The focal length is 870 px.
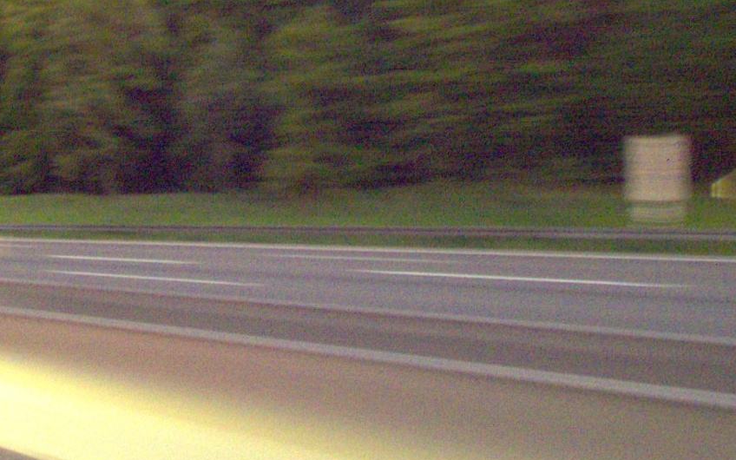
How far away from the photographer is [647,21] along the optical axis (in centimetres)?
3306

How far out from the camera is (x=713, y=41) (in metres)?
30.5

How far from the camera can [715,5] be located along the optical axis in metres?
31.2

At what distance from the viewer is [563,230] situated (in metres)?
27.3

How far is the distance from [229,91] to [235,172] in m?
9.96

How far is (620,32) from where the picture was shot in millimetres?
37945

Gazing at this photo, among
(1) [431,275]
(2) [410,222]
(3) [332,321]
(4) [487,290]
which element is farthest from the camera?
(2) [410,222]

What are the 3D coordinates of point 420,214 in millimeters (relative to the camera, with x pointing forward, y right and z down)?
(36699, 2092, -626)

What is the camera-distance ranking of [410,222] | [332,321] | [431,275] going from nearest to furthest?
[332,321] → [431,275] → [410,222]

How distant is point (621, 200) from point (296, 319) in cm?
2403

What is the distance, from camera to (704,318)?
11333mm

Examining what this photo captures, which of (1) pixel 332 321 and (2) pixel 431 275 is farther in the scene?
(2) pixel 431 275

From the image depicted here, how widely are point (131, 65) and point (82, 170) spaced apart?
1594 cm

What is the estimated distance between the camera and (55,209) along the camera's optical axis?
52.9 metres

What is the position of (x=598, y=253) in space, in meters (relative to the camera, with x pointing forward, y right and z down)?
(25.66, 6.46, 0.63)

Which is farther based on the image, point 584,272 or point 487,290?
point 584,272

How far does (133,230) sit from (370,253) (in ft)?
52.6

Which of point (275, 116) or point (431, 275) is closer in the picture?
point (431, 275)

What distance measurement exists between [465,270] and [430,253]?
6.31 m

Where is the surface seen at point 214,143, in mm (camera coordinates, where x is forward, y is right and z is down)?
(47922, -8671, -4711)

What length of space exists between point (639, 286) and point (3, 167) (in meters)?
62.0

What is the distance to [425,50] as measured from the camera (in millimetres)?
36266

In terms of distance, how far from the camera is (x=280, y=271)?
1984 centimetres
